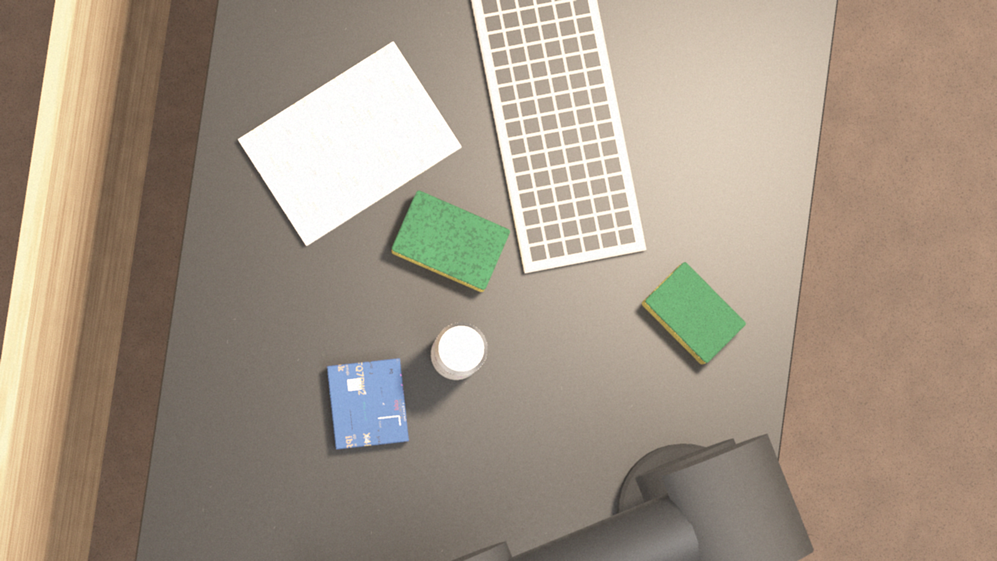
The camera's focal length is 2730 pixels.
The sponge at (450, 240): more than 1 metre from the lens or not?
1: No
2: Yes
2: Yes
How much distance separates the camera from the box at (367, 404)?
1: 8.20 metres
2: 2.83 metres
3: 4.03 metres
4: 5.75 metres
2: 2.83 metres
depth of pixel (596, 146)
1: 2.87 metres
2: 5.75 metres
1: 2.87 metres
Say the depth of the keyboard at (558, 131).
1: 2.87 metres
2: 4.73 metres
1: 2.87 metres
